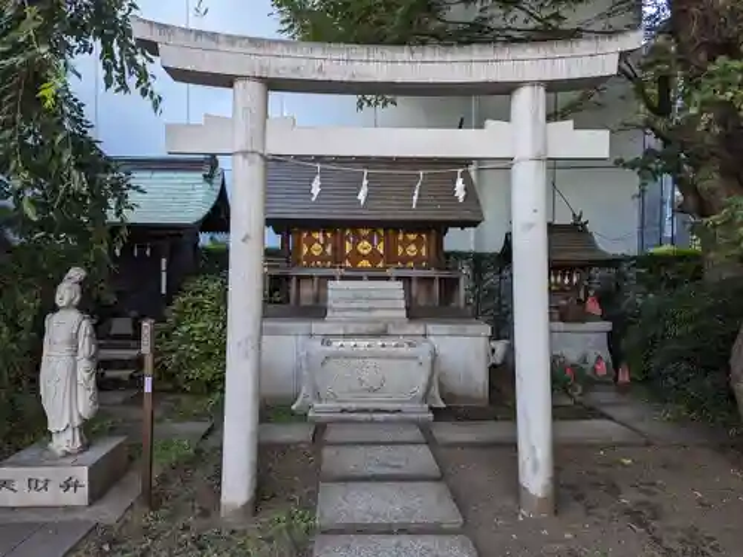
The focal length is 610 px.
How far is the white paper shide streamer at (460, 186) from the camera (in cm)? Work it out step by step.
Opposite edges: (460, 169), (460, 202)
True size: about 29.7 cm
Size in pixels = 202 - 169 = 33 px
Depth = focal length * true size / size in pixels = 610 * 29.7 / 33 = 549.0 cm
